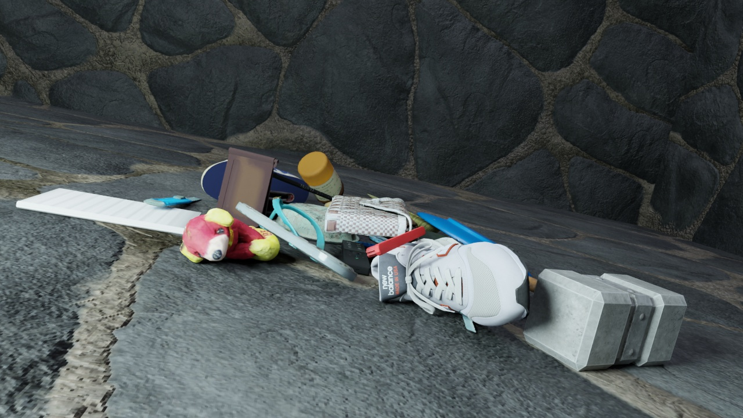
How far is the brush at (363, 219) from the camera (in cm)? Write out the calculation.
Opposite edges: (325, 215), (411, 219)
Actual size across the view ≈ 16.4 cm
Apparent size = √((411 − 325)² + (219 − 215)²) = 86 px
Focal length ≈ 530 px
Distance from the camera = focal length × actual size / apparent size = 530 × 16.4 / 86 = 101.1 cm
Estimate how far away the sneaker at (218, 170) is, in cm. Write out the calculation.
Opposite edges: (200, 177), (303, 182)
Actual size across the view ≈ 21.1 cm
Apparent size = √((303 − 200)² + (182 − 177)²) = 103 px
Distance from the camera = focal length × actual size / apparent size = 530 × 21.1 / 103 = 108.6 cm
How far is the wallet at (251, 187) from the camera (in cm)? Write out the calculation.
Opposite edges: (254, 152), (237, 218)
Actual size across the view ≈ 11.1 cm
Apparent size = √((254 − 237)² + (218 − 152)²) = 68 px
Distance from the camera = focal length × actual size / apparent size = 530 × 11.1 / 68 = 86.5 cm
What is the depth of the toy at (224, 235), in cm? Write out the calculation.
Opposite edges: (180, 247), (280, 245)
Actual size across the view ≈ 12.1 cm
Apparent size = √((280 − 180)² + (247 − 245)²) = 100 px
Distance from the camera = focal length × actual size / apparent size = 530 × 12.1 / 100 = 64.1 cm
